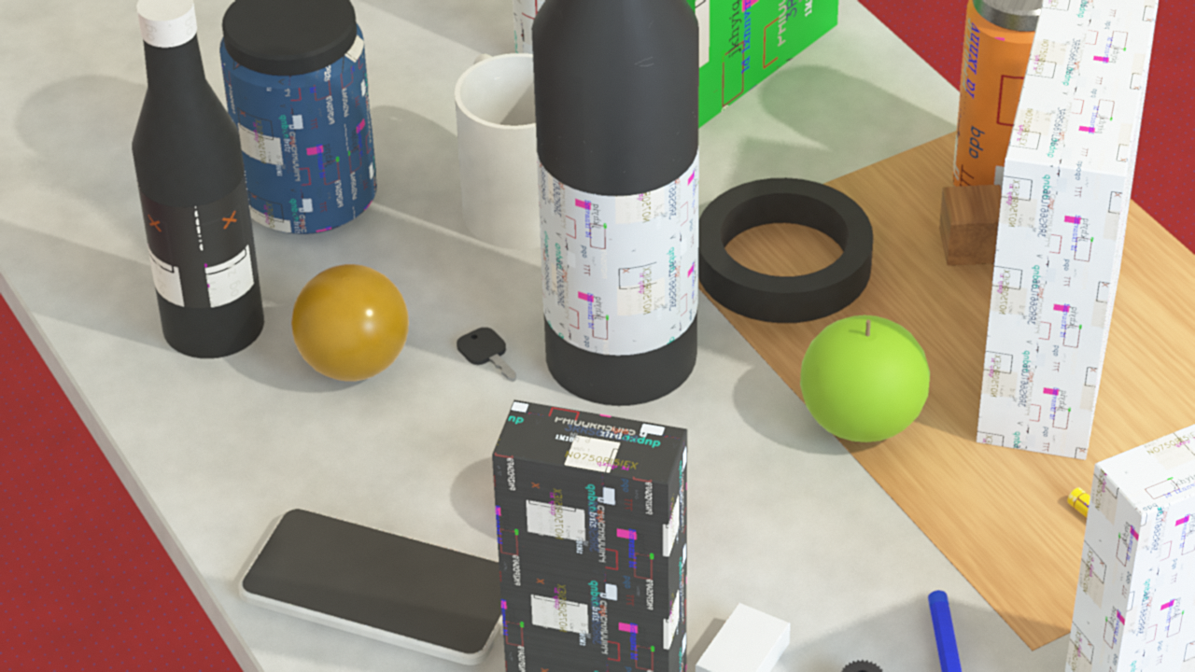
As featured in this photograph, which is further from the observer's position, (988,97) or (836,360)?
(988,97)

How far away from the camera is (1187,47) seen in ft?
10.318

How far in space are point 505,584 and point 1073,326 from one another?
0.342 m

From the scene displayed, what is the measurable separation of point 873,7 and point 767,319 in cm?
162.9

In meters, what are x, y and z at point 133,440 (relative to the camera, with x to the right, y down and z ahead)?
(-0.261, 0.059, 1.579)

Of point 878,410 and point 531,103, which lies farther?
point 531,103

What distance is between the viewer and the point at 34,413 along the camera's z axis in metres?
2.745

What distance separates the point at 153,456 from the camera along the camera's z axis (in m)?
1.569

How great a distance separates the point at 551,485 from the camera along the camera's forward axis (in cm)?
132.2

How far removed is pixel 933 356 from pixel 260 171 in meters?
0.414

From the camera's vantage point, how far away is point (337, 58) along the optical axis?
1630mm

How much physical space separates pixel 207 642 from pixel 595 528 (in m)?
1.253

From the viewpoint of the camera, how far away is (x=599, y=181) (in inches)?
58.29

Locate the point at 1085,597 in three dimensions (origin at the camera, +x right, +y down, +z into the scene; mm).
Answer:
(235, 126, 1347)

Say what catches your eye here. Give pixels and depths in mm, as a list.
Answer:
- mug (499, 150): 1643 mm

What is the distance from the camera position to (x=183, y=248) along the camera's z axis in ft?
5.150

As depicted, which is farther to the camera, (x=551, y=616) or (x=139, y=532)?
(x=139, y=532)

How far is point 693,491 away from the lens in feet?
5.056
